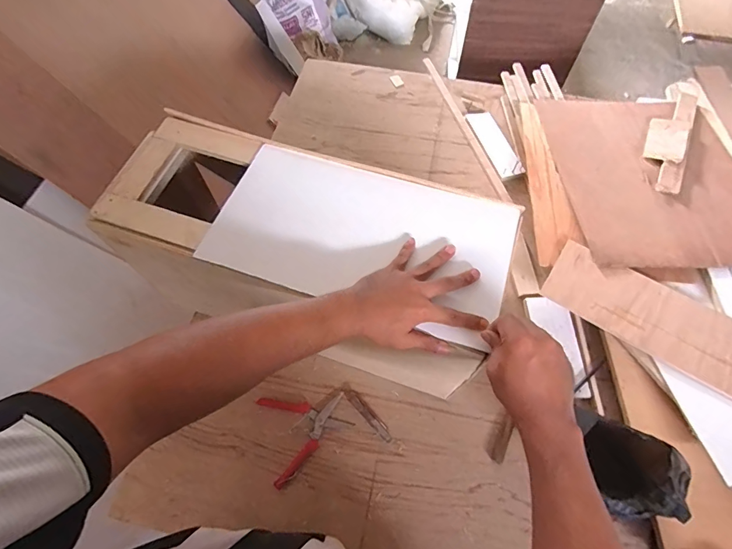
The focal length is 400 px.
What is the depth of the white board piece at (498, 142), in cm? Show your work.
Opposite edges: (475, 112), (515, 177)
Physical size across the line of sight ~ 19.4 cm
Size in the image = sqrt((515 - 475)**2 + (177 - 112)**2) = 76 px
Distance = focal length * physical size / size in the image = 400 * 19.4 / 76 = 102.1 cm
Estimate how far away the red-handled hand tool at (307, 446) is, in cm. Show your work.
Opposite edges: (342, 389), (281, 488)
Physical size across the line of sight ~ 21.2 cm
Size in the image = sqrt((342 - 281)**2 + (488 - 389)**2) = 116 px
Distance = focal length * physical size / size in the image = 400 * 21.2 / 116 = 73.1 cm
